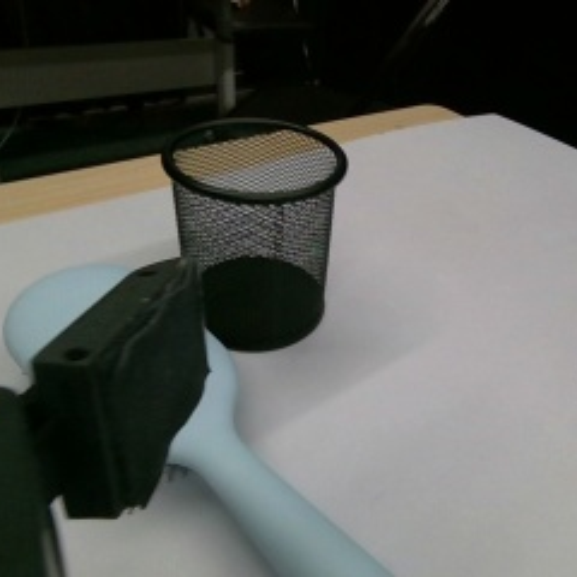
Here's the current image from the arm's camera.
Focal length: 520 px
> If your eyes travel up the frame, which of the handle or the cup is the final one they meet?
the cup
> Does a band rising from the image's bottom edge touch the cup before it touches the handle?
no
